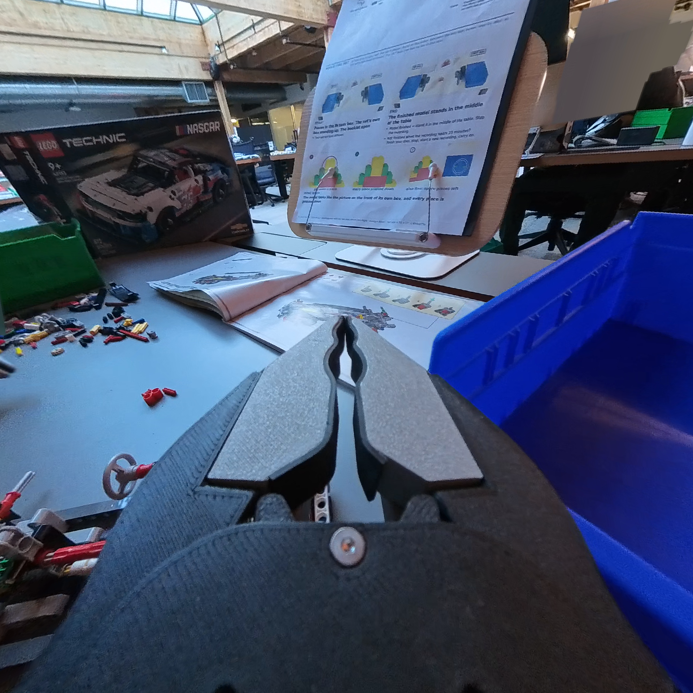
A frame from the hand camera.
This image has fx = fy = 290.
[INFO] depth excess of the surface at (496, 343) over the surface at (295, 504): 10 cm.
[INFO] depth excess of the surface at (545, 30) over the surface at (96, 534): 82 cm.
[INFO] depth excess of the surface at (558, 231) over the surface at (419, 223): 155 cm.
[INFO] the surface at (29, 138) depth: 58 cm.
